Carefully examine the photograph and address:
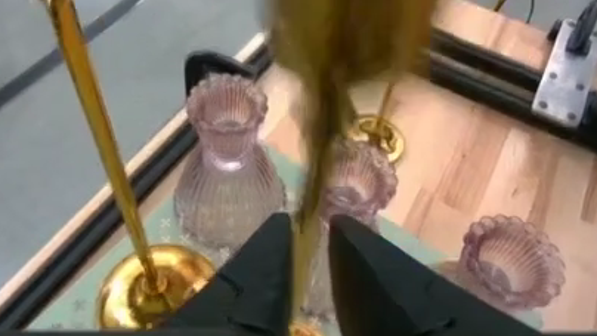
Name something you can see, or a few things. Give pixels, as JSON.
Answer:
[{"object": "gold candlestick", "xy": [312, 132]}]

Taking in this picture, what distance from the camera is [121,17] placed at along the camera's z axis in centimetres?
184.4

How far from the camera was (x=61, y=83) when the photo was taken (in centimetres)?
161.0

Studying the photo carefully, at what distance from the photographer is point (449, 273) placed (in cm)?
21.5

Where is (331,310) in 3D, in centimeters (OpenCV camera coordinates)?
(1.7, 7.6, 26.2)

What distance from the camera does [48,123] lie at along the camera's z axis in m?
1.51

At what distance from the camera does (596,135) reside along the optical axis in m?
0.52

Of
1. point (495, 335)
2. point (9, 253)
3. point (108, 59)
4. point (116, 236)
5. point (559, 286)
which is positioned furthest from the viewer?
point (108, 59)

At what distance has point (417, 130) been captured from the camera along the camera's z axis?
525mm

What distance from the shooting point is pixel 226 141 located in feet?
0.74

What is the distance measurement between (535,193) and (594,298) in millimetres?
108

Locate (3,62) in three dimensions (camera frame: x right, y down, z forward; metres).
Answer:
(-1.067, -0.379, 1.642)

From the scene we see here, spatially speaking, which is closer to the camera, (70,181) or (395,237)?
(395,237)

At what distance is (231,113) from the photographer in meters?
0.23

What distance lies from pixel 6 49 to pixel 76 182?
2.297 ft

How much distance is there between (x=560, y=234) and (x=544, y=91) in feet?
0.56

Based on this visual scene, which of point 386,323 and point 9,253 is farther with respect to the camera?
point 9,253

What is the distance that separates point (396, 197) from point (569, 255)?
162 millimetres
